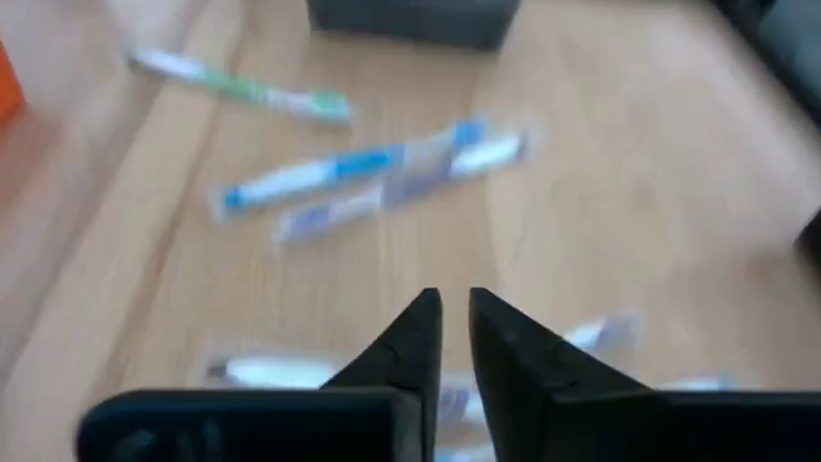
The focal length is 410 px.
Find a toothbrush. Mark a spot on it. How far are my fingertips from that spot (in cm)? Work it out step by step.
Where the fingertips would meet: pixel (452, 303), depth ≈ 10.9 cm
Toothbrush: pixel (321, 104), depth ≈ 30.6 cm
Forward = object depth − fingertip depth = 30.6 − 10.9 = 19.7 cm
Right of the fingertips ≈ -7.8 cm
Down from the fingertips ≈ -11.4 cm
Total distance = √(forward² + right² + down²) = √(19.7² + (-7.8)² + (-11.4)²) = 24.1 cm
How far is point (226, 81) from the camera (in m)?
0.310
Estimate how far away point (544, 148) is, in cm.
30.6
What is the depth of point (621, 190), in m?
0.289
